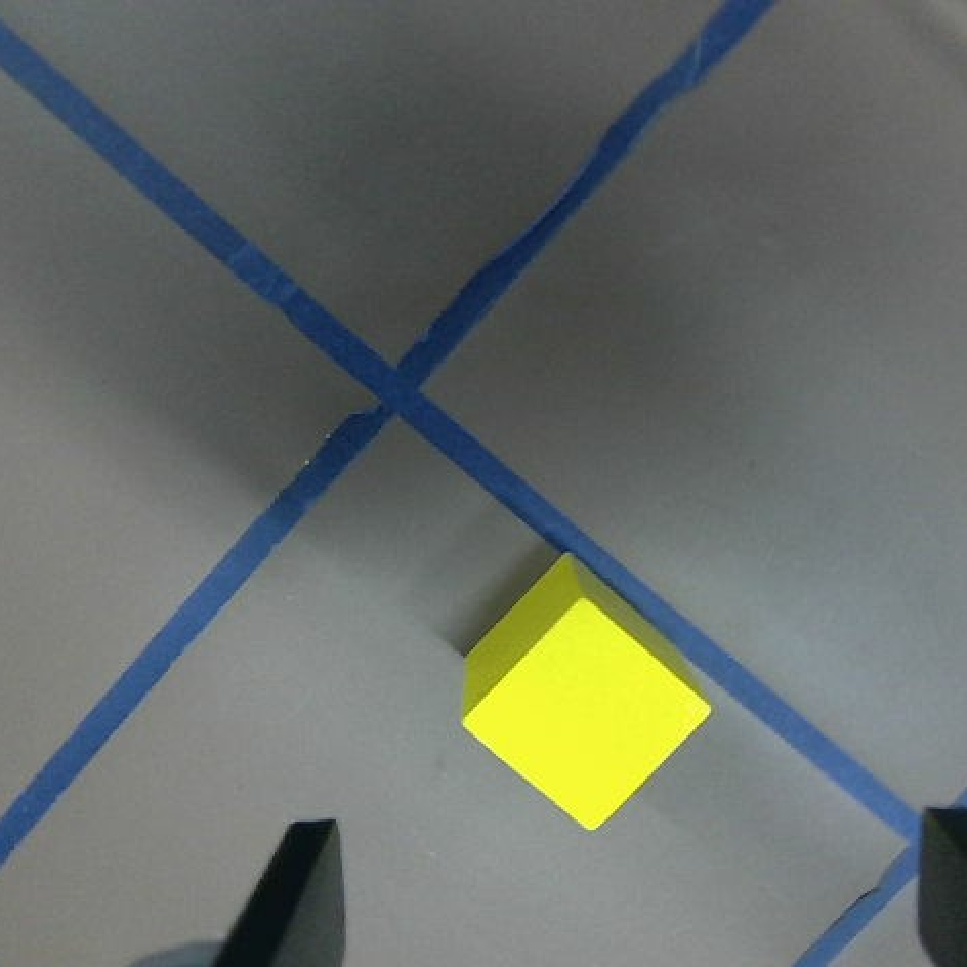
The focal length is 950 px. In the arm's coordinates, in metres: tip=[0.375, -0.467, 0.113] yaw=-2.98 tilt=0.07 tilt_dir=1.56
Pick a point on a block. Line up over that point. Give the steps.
Block: pixel (586, 693)
Spot straight below the gripper: (604, 652)
Error right in the picture ≈ -0.004 m
Error up in the picture ≈ -0.012 m
Picture right, in the arm's axes = (cos(yaw), sin(yaw)) = (cos(-2.98), sin(-2.98)) = (-0.987, -0.161)
Picture up, in the arm's axes = (-sin(yaw), cos(yaw)) = (0.161, -0.987)
Move = error right * picture right + error up * picture up = -0.004 * (-0.987, -0.161) + (-0.012) * (0.161, -0.987) = (0.002, 0.012) m
New position = tip + move = (0.375, -0.467) + (0.002, 0.012) = (0.377, -0.455) m
Distance to move = sqrt(0.002^2 + 0.012^2) = 0.012 m
Already lined up (within 0.02 m)? 0.012 < 0.02, so yes
